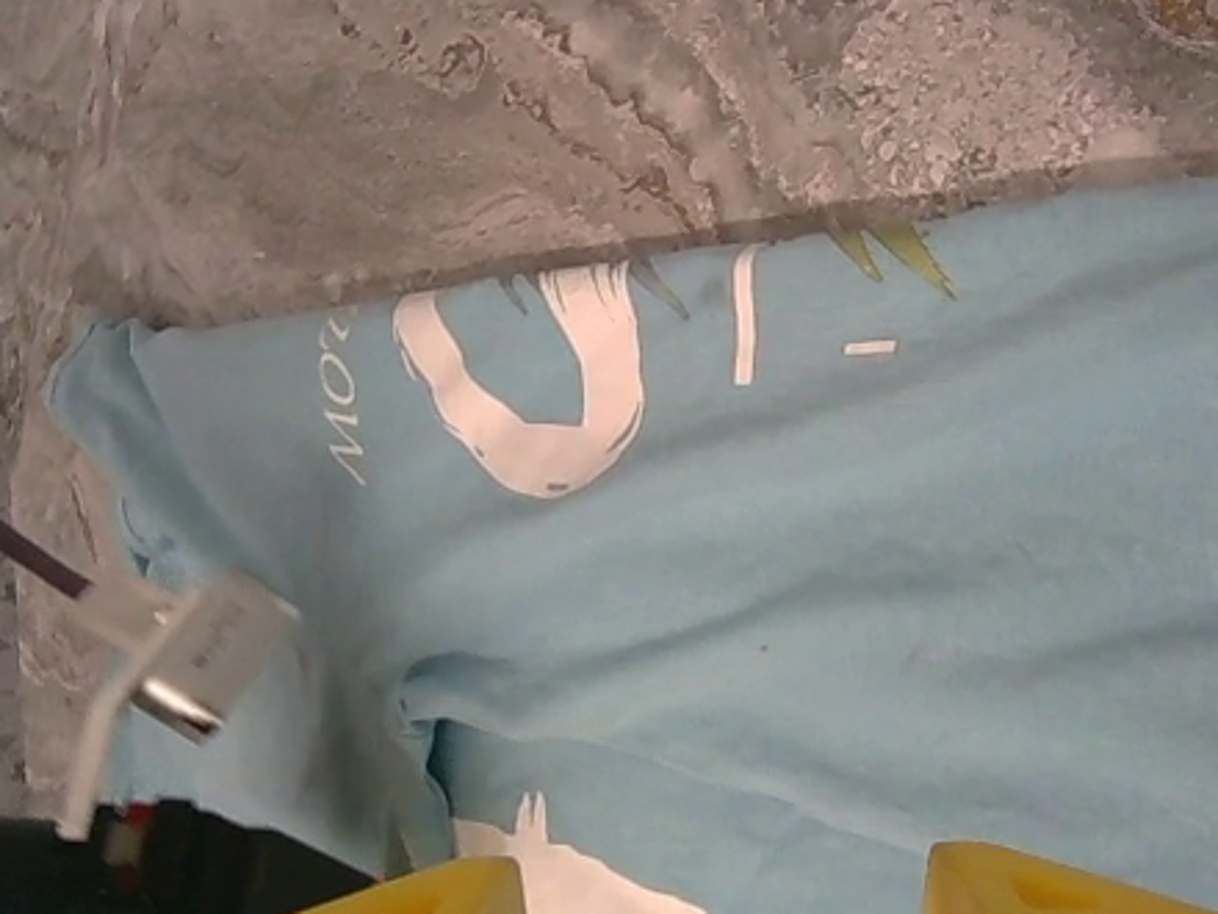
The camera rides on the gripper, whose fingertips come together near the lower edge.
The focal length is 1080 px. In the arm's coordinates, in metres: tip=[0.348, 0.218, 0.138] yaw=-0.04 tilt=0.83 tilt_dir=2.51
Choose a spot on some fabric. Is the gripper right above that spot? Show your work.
Fabric: pixel (1141, 544)
Where the gripper would land: (1203, 681)
Error right in the picture ~ -0.010 m
Error up in the picture ~ 0.024 m
Picture right, in the arm's axes = (cos(yaw), sin(yaw)) = (cos(-0.04), sin(-0.04)) = (0.999, -0.040)
Picture up, in the arm's axes = (-sin(yaw), cos(yaw)) = (0.040, 0.999)
Move = error right * picture right + error up * picture up = -0.010 * (0.999, -0.040) + 0.024 * (0.040, 0.999) = (-0.009, 0.024) m
New position = tip + move = (0.348, 0.218) + (-0.009, 0.024) = (0.339, 0.242) m
Distance to move = sqrt((-0.009)**2 + 0.024**2) = 0.026 m
Lined up (within 0.02 m)? 0.026 >= 0.02, so no
